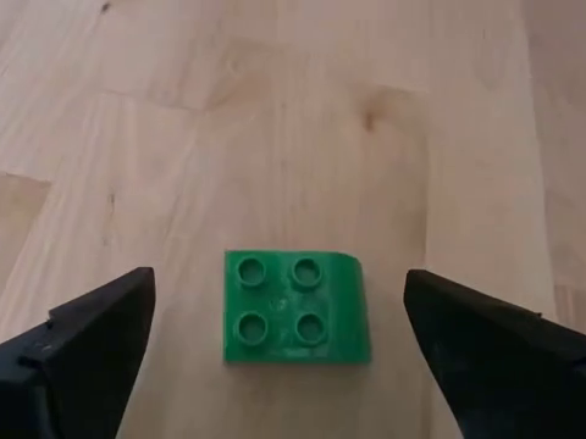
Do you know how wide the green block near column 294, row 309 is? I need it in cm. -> Around 3.2 cm across.
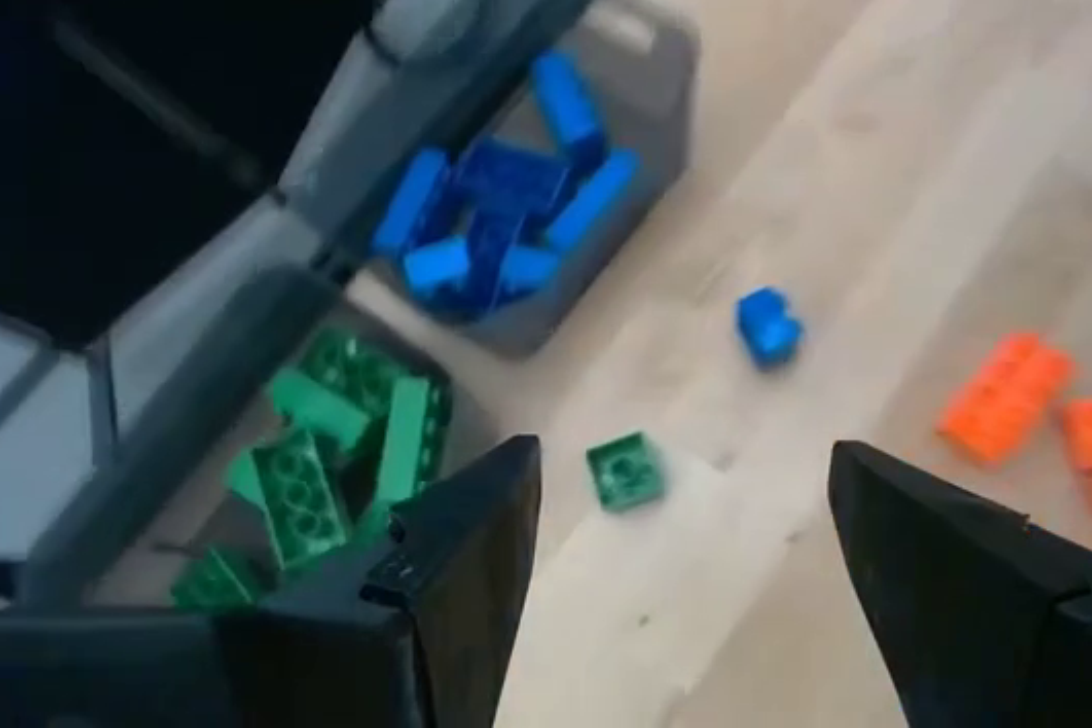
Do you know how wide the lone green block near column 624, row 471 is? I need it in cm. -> Around 3.8 cm across.
